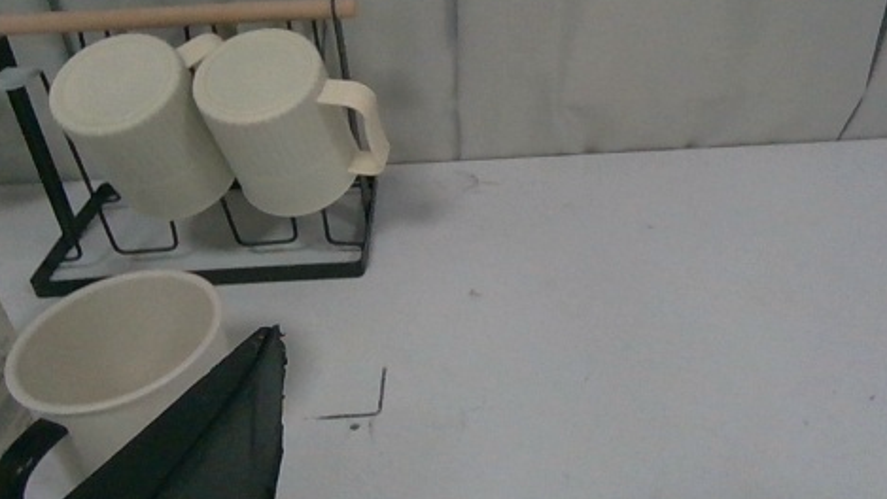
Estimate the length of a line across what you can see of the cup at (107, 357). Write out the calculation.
Real size ≈ 9.2 cm
Edges: (40, 417), (197, 278)
Apparent size = √((197 − 40)² + (417 − 278)²) = 210 px
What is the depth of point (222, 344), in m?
0.357
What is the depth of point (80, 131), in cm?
40.9
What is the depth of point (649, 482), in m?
0.376
